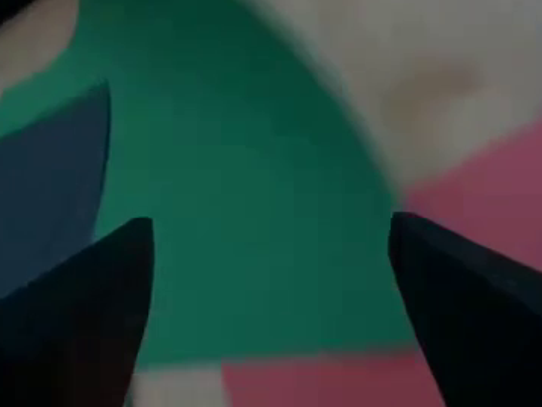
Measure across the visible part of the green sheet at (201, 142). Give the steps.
Actual size ≈ 13.6 cm
Opposite edges: (99, 213), (308, 70)
Apparent size = √((308 - 99)² + (213 - 70)²) = 253 px
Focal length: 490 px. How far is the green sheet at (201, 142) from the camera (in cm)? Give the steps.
Distance = focal length × actual size / apparent size = 490 × 13.6 / 253 = 26.3 cm
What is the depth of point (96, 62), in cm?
36.4
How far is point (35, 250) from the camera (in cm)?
27.9
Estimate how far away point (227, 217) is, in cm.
22.9
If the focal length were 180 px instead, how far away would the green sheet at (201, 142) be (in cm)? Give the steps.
Distance = focal length × actual size / apparent size = 180 × 13.6 / 253 = 9.7 cm
